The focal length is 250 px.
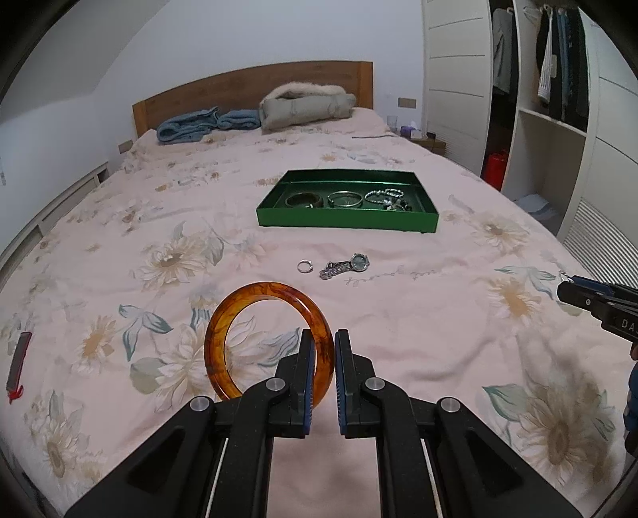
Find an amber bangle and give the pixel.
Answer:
[239,307]

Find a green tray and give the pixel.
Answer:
[347,221]

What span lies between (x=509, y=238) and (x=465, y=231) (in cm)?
9.5

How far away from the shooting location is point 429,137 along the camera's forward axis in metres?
1.511

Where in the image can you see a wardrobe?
(558,120)

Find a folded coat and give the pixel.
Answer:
(307, 106)

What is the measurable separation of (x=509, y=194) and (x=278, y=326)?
159.8 centimetres

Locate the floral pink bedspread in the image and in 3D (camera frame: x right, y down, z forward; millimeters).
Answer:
(160, 259), at (-273, -20, 341)

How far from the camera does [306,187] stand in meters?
0.529

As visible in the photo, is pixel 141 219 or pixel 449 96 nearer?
pixel 141 219

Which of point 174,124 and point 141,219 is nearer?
point 141,219

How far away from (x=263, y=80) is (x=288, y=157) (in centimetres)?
114.1

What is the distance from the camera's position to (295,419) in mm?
64

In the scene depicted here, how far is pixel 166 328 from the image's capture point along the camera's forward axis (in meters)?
0.239

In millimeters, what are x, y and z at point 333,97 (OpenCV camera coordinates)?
(52, -991, 1138)

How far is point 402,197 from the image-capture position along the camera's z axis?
472 millimetres

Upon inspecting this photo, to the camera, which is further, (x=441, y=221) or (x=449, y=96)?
(x=449, y=96)

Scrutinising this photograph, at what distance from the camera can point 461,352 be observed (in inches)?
8.30

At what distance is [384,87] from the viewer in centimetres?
146.4

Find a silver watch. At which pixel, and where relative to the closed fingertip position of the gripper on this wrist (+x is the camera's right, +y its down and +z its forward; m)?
(346, 266), offset (0.028, -0.041, 0.183)

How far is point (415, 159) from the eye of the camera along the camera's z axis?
2.345 ft

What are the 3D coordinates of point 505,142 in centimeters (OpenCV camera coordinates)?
(117.6, -84.1, 111.4)

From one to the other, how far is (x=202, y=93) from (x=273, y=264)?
5.766ft
